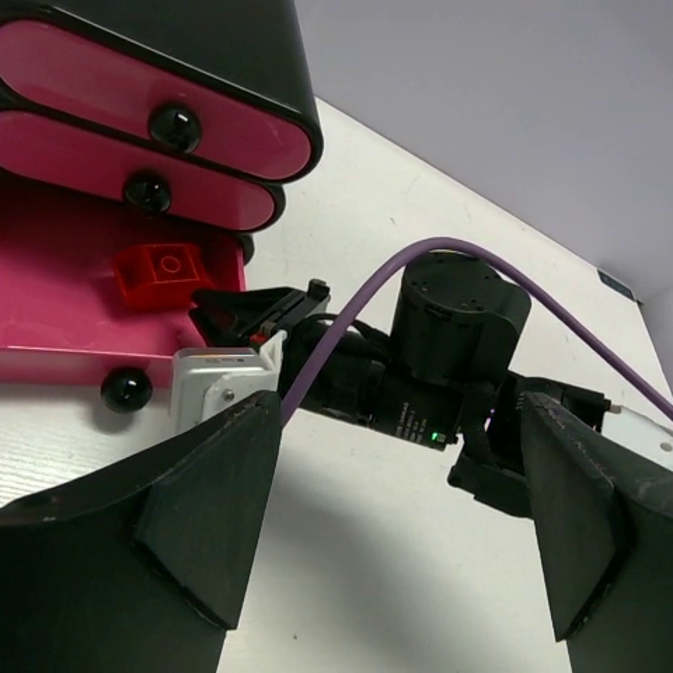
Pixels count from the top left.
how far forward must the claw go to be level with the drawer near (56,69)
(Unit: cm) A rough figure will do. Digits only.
21
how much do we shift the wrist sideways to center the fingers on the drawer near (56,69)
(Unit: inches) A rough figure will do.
left by 7
